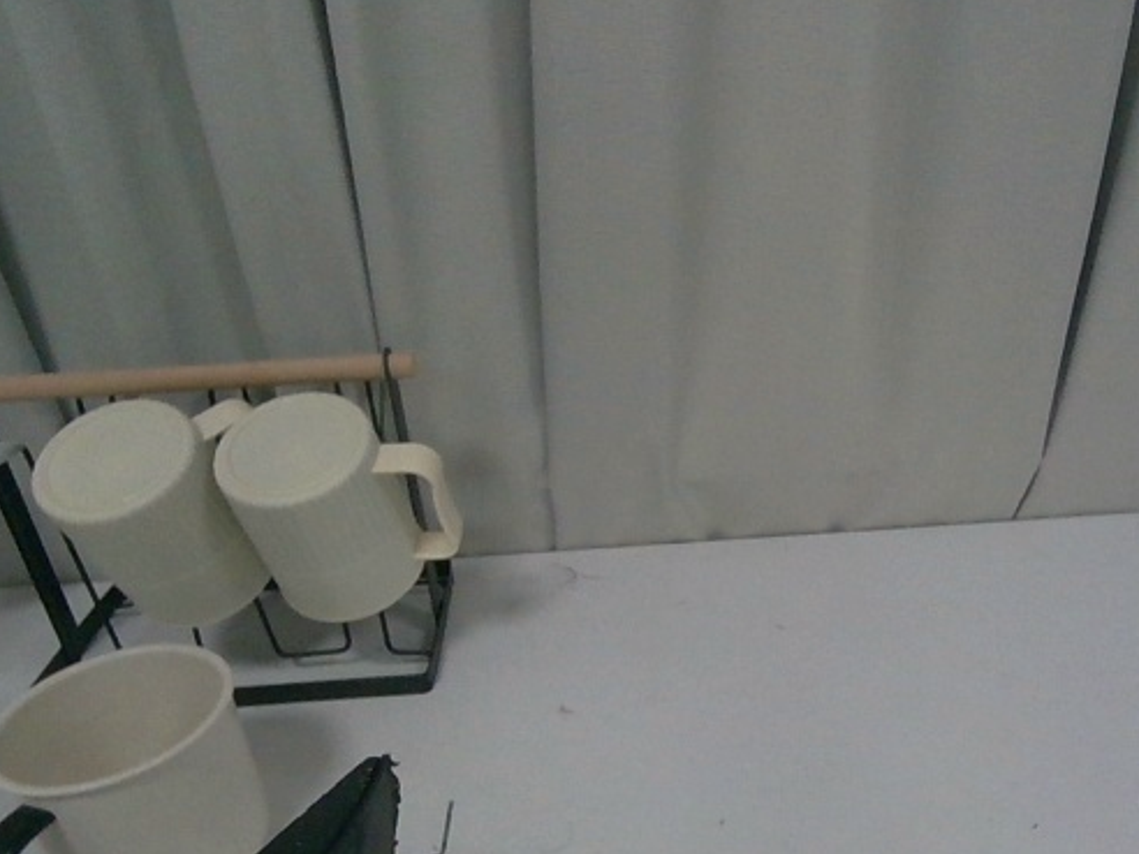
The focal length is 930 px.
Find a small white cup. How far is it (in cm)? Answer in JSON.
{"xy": [318, 496], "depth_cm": 42.6}
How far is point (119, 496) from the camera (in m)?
0.418
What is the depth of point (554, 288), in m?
0.534
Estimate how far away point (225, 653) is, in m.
0.548
